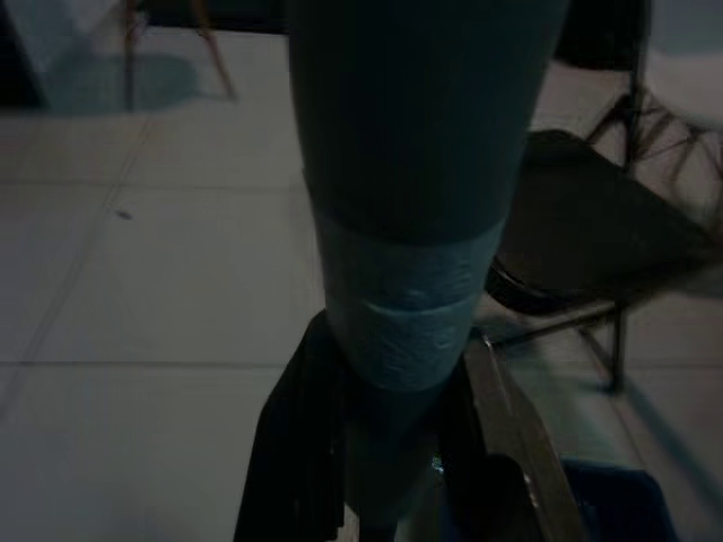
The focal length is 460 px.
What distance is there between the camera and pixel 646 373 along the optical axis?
3.096 ft

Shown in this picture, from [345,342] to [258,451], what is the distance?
0.02m

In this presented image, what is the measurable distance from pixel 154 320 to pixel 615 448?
35.50 inches

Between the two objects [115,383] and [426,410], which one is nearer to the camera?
[426,410]

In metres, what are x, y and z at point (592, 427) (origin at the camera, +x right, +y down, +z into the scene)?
(0.417, 0.291, 0.840)

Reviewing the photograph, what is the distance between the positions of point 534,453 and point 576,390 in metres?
0.93

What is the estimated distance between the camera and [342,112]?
0.173ft

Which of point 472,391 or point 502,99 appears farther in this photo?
point 472,391

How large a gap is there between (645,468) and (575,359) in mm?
225

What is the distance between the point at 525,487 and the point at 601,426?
92.5cm

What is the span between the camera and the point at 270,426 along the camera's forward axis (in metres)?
0.07

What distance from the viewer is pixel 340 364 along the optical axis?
74 millimetres

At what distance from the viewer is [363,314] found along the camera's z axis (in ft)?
0.20

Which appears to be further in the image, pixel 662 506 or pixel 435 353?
pixel 662 506

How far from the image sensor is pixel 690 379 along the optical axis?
947 mm

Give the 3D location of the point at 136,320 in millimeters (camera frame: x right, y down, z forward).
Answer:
(-455, 101, 908)

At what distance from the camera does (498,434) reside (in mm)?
66

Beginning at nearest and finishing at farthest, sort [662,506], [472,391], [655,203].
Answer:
1. [472,391]
2. [662,506]
3. [655,203]

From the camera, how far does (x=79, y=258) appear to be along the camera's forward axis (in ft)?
3.24

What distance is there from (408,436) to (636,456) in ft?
3.03

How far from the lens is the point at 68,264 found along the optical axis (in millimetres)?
972

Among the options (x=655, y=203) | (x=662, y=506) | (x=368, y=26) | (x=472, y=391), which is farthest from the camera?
(x=655, y=203)

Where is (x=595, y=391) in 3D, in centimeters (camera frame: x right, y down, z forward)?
(45.2, 24.0, 89.7)
